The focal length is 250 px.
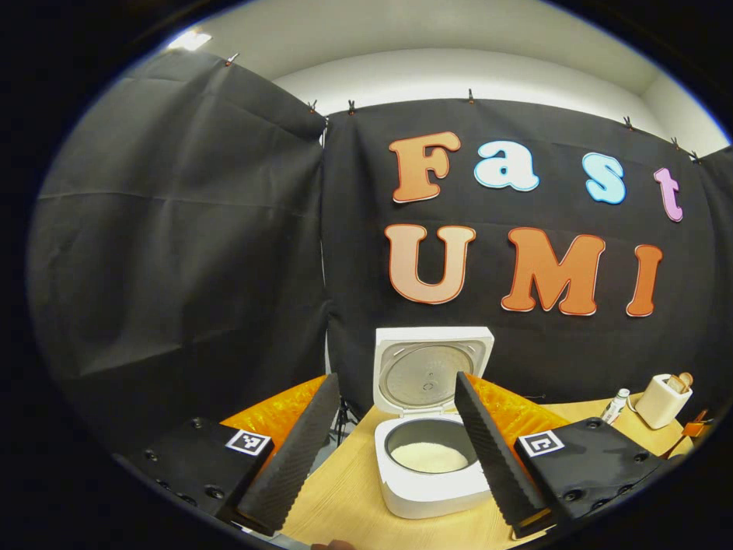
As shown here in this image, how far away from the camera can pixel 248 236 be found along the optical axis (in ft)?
2.326

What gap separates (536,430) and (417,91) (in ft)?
4.386

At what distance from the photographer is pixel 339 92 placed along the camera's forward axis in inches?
39.75

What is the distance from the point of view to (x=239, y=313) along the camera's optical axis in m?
0.673

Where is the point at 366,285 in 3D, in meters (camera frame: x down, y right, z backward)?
(0.051, -0.001, -1.018)

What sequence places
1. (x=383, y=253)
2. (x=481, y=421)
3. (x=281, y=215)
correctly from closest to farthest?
(x=481, y=421) < (x=281, y=215) < (x=383, y=253)

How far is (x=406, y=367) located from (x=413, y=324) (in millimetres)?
490

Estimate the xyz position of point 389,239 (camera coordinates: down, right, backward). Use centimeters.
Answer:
(-15.8, 8.9, -95.3)

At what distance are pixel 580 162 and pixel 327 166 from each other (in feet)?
3.533

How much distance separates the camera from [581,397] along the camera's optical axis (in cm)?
58.4

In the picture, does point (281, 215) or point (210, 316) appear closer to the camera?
point (210, 316)

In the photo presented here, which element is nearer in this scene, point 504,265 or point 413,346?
point 413,346

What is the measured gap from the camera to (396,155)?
2.988ft

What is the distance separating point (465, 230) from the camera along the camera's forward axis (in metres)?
0.804

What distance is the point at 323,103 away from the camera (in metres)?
1.047

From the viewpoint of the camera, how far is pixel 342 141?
1.012 metres

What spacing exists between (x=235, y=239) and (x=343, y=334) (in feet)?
2.107

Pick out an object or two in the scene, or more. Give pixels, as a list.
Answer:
- white rice cooker [435,492]
- wooden table [350,499]
